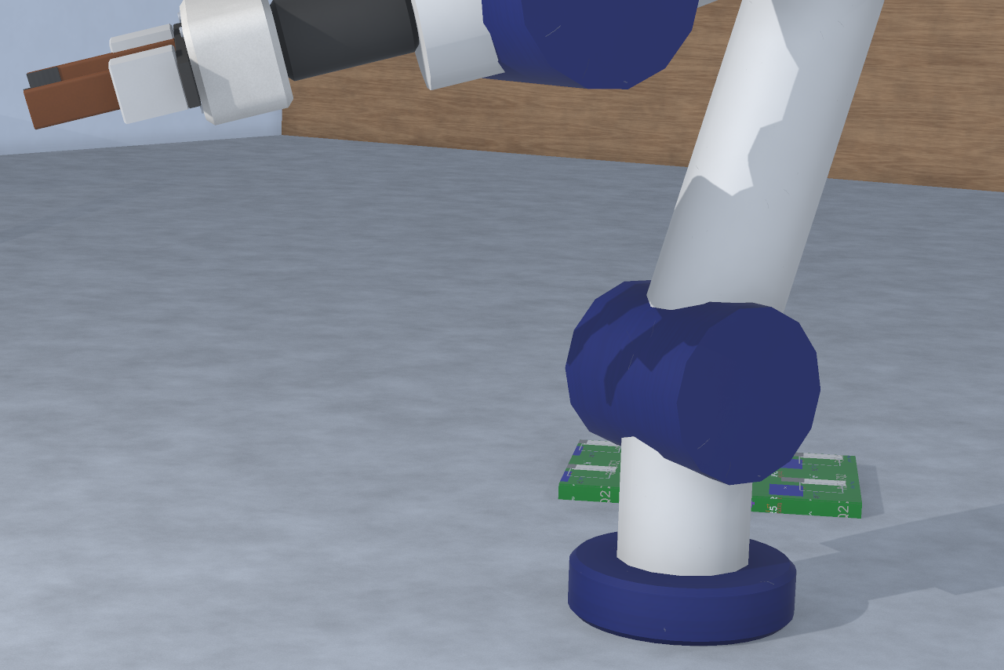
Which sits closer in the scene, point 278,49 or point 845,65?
point 278,49

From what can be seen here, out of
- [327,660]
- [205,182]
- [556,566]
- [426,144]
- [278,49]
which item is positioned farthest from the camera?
[426,144]

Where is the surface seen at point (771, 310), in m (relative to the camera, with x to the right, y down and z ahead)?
(0.157, -0.014, 1.154)

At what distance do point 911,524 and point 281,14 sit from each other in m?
0.705

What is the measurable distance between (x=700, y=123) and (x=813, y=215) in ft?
10.649

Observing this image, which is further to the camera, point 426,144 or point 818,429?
point 426,144

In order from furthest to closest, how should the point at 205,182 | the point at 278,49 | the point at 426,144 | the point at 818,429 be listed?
the point at 426,144 → the point at 205,182 → the point at 818,429 → the point at 278,49

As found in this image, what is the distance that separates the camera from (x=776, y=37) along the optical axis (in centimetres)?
117.1

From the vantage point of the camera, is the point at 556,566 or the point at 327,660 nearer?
the point at 327,660

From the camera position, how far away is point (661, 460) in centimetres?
117.6

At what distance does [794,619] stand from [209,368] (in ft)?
2.913

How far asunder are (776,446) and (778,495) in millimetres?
310

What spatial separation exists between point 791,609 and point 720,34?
3.272 metres

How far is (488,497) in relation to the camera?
1.494 meters

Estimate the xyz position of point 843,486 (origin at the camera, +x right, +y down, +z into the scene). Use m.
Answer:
(0.260, 0.115, 1.508)

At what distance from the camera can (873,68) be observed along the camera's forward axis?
4.177 metres

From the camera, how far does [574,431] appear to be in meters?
1.728

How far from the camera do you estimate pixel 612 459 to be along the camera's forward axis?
157.5cm

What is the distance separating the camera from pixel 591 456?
5.186 feet

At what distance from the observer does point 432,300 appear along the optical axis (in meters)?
2.433

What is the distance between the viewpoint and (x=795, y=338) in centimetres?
116.8

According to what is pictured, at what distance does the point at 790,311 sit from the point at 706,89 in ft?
6.656

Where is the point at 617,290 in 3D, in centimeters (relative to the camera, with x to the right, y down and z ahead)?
(7.2, -2.7, 122.8)
